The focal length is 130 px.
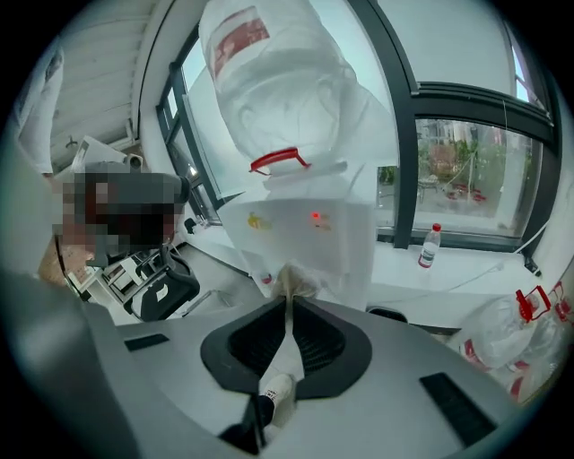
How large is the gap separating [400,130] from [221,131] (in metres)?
1.24

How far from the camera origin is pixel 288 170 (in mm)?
219

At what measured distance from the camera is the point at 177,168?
1682 millimetres

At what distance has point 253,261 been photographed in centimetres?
27.9

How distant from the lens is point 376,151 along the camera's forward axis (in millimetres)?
532

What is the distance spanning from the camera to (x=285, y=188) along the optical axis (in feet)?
0.60

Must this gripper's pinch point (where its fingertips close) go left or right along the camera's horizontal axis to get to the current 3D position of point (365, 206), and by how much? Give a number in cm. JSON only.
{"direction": "right", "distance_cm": 7.4}

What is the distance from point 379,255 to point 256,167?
0.71m

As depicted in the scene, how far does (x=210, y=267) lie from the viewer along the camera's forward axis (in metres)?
1.56

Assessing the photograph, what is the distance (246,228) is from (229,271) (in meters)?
1.41

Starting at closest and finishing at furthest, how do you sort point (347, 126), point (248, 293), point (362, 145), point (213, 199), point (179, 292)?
point (347, 126) < point (362, 145) < point (179, 292) < point (248, 293) < point (213, 199)

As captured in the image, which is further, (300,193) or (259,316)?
(300,193)

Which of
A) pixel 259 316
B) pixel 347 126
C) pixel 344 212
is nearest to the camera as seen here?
pixel 259 316

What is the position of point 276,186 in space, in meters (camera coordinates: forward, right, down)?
(0.203, -0.019, -0.066)

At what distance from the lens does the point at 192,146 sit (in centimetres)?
112.5

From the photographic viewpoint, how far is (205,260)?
1751 millimetres

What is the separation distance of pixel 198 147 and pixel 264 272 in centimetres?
157.8

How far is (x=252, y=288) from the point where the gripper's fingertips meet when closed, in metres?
1.16

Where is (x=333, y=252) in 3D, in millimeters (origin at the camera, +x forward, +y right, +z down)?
(154, 52, 27)

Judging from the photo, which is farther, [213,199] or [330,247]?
[213,199]

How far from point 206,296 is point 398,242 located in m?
1.60

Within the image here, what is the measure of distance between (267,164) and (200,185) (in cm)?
193.5

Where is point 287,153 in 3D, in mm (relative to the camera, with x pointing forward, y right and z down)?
(182, -2, -111)

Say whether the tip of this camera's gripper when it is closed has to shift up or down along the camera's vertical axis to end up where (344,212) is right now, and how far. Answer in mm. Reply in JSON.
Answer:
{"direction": "up", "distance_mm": 69}

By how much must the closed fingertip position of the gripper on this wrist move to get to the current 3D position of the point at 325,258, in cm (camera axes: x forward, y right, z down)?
(6.0, 5.3, -1.6)

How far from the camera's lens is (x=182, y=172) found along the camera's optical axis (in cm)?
169.3

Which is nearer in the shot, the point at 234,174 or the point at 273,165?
the point at 273,165
